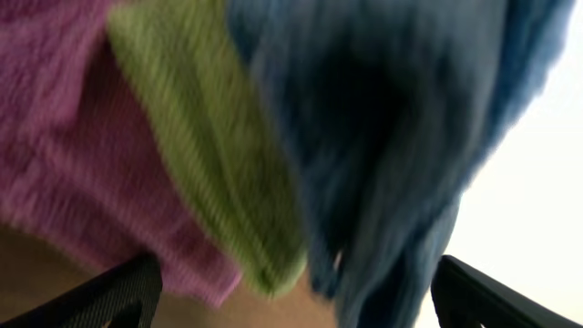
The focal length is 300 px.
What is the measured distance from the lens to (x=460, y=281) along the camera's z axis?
0.079 meters

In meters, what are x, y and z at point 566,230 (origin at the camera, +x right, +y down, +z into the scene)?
(0.346, 0.083, 0.372)

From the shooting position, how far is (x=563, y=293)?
0.460 meters

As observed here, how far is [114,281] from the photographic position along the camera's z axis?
2.87 inches

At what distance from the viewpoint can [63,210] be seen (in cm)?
7.7

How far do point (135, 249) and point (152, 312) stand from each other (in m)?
0.021

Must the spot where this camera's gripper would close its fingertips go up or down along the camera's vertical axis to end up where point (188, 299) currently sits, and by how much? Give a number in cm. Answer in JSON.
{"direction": "down", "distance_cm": 3.4}

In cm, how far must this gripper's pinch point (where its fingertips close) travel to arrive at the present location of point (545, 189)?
38.4

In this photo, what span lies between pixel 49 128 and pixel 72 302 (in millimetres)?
38

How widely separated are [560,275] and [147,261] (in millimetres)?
577

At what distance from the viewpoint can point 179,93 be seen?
0.072 meters

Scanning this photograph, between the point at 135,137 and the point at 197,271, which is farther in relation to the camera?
the point at 197,271

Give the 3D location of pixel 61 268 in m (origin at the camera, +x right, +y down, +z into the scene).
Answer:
(-0.078, 0.035, 0.099)

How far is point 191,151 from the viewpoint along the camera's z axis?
78 mm

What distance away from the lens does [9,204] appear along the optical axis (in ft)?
0.228

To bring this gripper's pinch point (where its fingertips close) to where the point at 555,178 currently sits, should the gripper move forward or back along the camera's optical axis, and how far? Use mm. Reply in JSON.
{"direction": "forward", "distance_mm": 230}

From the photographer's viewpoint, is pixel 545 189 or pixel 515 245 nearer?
pixel 545 189

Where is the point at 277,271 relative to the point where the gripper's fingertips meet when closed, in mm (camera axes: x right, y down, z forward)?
(-4, 2, 2)

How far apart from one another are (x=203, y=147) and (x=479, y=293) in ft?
0.257

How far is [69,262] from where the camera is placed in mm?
100

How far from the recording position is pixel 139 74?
0.069 meters

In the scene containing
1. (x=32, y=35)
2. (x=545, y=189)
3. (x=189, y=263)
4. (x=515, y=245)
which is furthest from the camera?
(x=515, y=245)

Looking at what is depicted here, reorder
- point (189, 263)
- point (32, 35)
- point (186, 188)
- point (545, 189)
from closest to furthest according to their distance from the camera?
point (32, 35), point (186, 188), point (189, 263), point (545, 189)

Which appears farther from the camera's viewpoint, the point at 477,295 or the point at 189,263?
the point at 189,263

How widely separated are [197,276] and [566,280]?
0.563 m

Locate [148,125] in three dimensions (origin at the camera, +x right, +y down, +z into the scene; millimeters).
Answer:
(-39, -11, 79)

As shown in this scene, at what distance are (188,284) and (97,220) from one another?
0.045m
